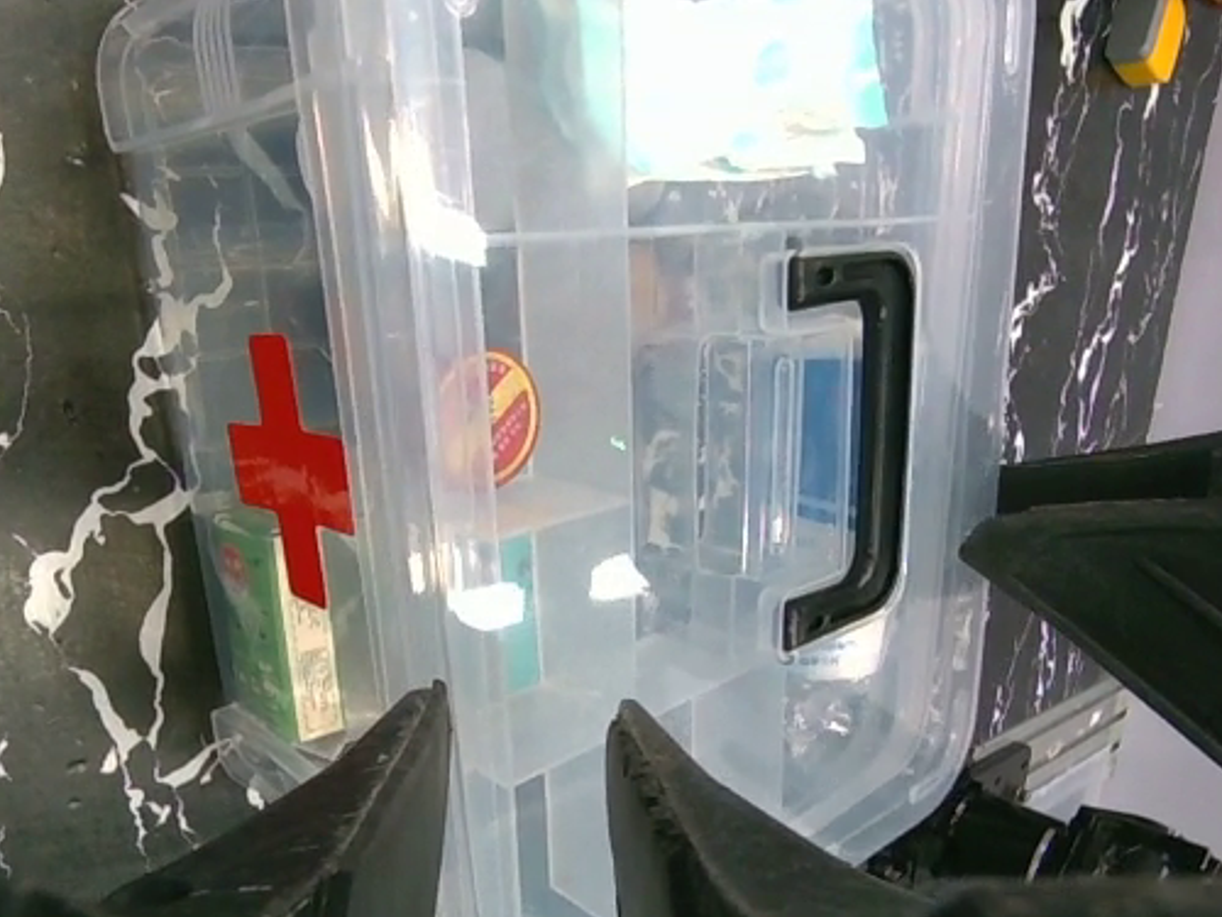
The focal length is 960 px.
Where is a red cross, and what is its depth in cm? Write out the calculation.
Position in the image: (289, 465)
Endpoints: (268, 336), (313, 603)
Size in the image = √((313 - 268)² + (603 - 336)²) = 271 px
Real size ≈ 5.7 cm
Distance from the camera = focal length × real size / size in the image = 960 × 5.7 / 271 = 20.2 cm
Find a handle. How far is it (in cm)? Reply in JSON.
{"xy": [876, 282], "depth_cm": 19.5}
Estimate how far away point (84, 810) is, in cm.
25.1
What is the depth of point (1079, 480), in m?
0.250
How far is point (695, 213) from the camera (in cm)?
17.4
